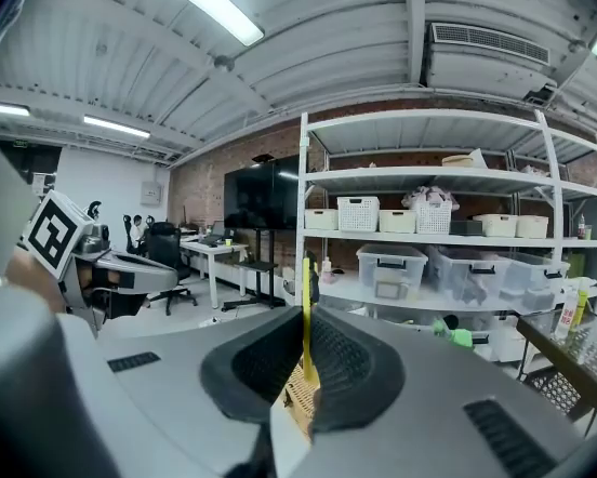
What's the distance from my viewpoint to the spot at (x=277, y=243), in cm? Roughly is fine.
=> Around 217 centimetres
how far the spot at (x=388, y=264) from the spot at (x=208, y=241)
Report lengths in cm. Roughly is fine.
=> Around 210 centimetres
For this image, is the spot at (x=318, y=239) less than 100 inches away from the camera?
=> Yes
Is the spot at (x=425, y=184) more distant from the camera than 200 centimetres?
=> No
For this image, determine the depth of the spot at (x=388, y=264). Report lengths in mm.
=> Around 877 millimetres
